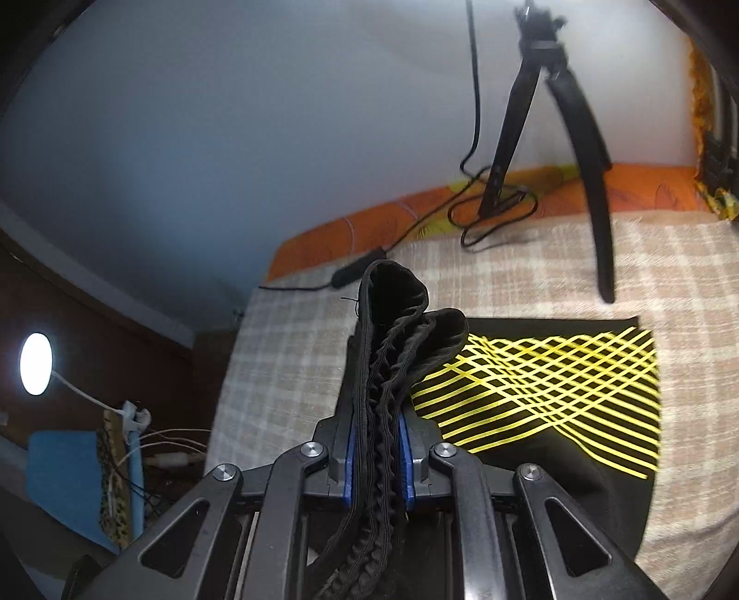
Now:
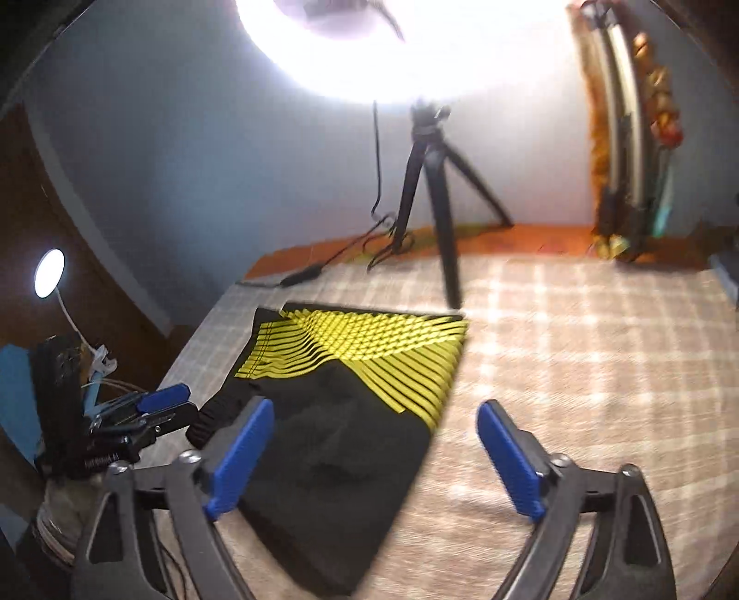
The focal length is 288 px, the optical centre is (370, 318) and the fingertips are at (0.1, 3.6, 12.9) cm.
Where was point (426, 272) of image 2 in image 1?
[552, 245]
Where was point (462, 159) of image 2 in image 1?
[577, 84]
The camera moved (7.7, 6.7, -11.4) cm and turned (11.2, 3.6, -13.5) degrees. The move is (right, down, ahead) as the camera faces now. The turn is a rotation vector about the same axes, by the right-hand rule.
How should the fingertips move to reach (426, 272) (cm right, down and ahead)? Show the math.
In image 1: (552, 245)
Lens distortion: too large to triangulate
Depth: about 32.3 cm
Right of the camera: about 6.5 cm
Down from the camera: about -5.3 cm
Offset = (right, down, depth) - fingertips = (6.5, -5.3, 32.3) - (0.1, 3.6, 12.9) = (6.4, -8.9, 19.4) cm
Between the fingers? no
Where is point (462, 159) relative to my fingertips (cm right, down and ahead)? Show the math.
In image 1: (577, 84)
Lens distortion: too large to triangulate
Depth: about 25.8 cm
Right of the camera: about 9.7 cm
Down from the camera: about -16.8 cm
Offset = (right, down, depth) - fingertips = (9.7, -16.8, 25.8) - (0.1, 3.6, 12.9) = (9.6, -20.4, 12.9) cm
Between the fingers? no
